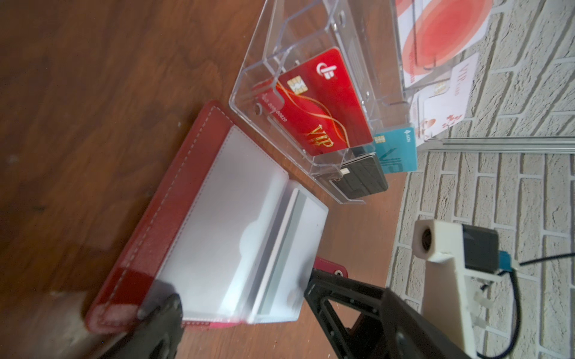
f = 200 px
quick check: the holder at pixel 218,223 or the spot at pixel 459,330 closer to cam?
holder at pixel 218,223

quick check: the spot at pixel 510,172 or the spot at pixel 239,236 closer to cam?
spot at pixel 239,236

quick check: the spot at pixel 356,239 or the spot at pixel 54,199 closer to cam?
spot at pixel 54,199

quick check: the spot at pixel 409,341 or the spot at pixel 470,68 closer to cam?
spot at pixel 409,341

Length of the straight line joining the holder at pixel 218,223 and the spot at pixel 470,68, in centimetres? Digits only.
22.4

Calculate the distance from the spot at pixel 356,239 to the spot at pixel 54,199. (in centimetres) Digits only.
35.3

